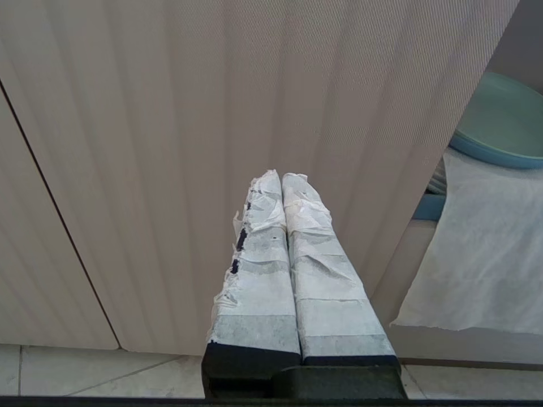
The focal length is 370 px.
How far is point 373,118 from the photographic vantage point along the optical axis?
0.339 m

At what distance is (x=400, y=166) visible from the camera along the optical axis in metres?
0.378

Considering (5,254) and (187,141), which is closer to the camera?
(187,141)

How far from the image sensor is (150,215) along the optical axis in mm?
422

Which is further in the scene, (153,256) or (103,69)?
(153,256)

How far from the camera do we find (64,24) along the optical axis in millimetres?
278

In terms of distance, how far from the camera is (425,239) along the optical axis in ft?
1.593

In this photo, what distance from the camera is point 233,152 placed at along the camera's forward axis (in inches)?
14.26

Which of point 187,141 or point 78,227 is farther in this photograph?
point 78,227

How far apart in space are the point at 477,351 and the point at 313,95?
0.633m

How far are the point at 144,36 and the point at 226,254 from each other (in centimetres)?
27.3

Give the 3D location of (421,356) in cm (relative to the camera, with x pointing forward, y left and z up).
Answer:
(72.1, -28.5, -29.3)

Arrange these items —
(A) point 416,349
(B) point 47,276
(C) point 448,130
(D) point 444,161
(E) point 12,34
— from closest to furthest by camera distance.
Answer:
(E) point 12,34, (C) point 448,130, (D) point 444,161, (B) point 47,276, (A) point 416,349

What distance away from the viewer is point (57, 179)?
0.386 metres

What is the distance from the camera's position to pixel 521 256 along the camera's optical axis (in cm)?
50.0

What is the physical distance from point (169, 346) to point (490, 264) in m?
0.528

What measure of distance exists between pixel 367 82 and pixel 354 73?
0.015 metres

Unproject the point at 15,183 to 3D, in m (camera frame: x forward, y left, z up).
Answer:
(0.390, 0.282, 0.022)

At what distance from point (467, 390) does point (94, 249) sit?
0.737 meters

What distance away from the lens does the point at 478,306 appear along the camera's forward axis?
1.892 feet

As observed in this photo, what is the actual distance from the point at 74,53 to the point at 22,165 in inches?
5.99

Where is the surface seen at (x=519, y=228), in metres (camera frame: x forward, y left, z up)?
(0.471, -0.304, -0.031)

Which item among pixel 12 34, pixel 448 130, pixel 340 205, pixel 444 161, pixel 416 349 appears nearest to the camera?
pixel 12 34
